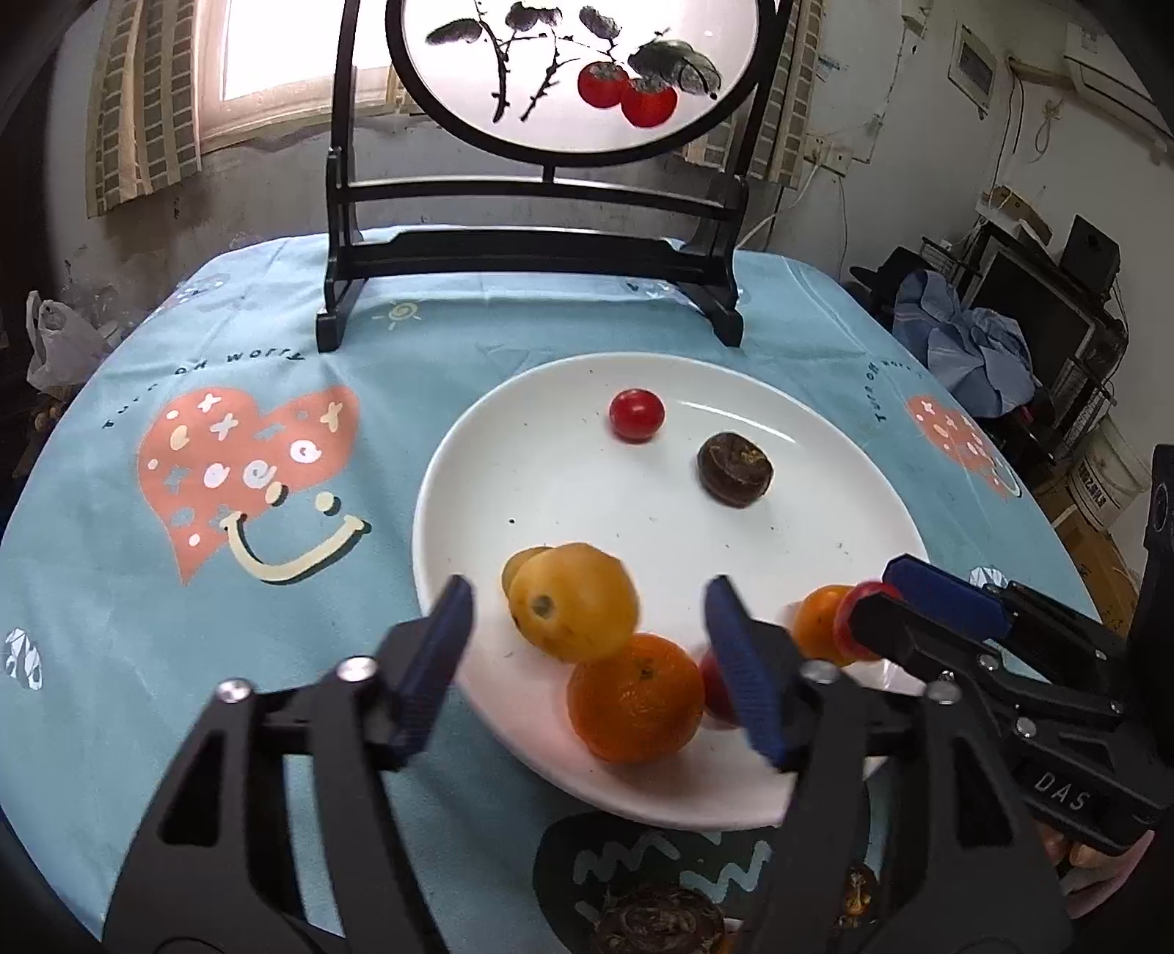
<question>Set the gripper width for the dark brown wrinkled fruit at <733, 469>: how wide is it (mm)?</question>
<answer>About 42 mm.</answer>
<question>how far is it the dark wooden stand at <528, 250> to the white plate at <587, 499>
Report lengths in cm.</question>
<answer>About 24.4 cm.</answer>
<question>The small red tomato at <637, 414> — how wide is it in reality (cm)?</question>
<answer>About 3.2 cm.</answer>
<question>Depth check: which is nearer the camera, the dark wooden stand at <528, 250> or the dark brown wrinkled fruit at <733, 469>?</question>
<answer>The dark brown wrinkled fruit.</answer>
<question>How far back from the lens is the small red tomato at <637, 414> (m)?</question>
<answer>About 0.245 m.</answer>
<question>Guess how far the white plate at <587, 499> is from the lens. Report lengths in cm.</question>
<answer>About 22.4 cm.</answer>
